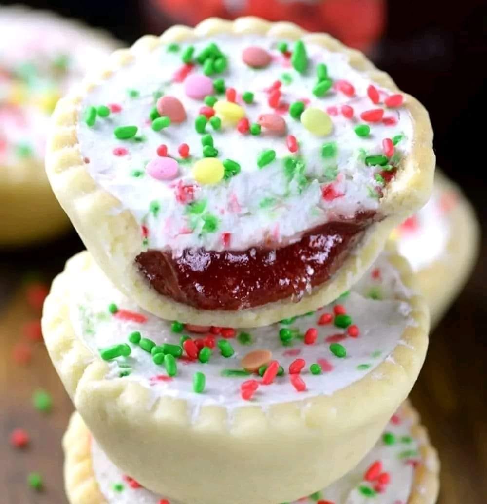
<question>width of the golden cookie crust near 124,228?</question>
<answer>4.9 cm.</answer>
<question>width of the top cookie in stack near 237,169?</question>
<answer>5.0 cm.</answer>
<question>Distance of the golden cookie crust near 124,228 from the lens?</question>
<answer>15.5 cm.</answer>
<question>please estimate depth for the strawberry jam layer near 254,268</question>
<answer>16.0 cm.</answer>
<question>Where along the depth axis is the white frosting layer near 226,387, counting from the camera?</question>
<answer>16.0 cm.</answer>
